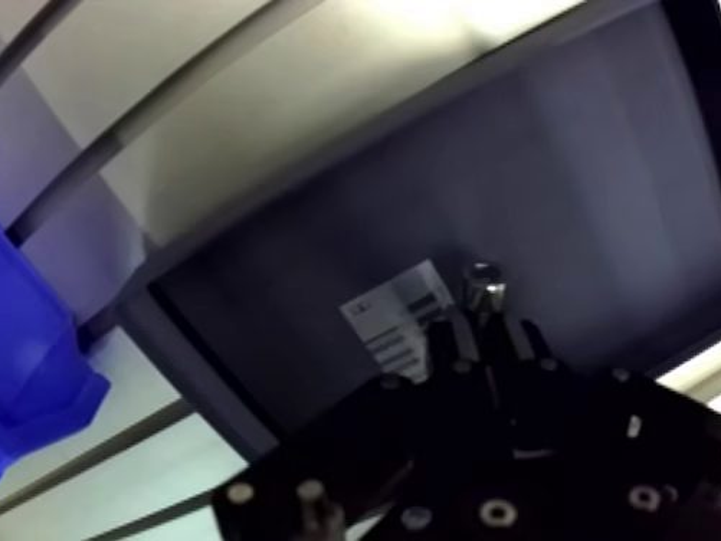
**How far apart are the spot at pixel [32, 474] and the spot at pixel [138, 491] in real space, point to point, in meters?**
0.066 meters.

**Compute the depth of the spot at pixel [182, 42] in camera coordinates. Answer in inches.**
6.2 inches.

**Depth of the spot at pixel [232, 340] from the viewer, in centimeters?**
19.8 centimeters.

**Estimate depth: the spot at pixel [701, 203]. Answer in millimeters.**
174 millimeters.

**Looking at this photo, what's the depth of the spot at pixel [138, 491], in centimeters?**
24.7 centimeters.

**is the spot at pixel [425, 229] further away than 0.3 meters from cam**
No.

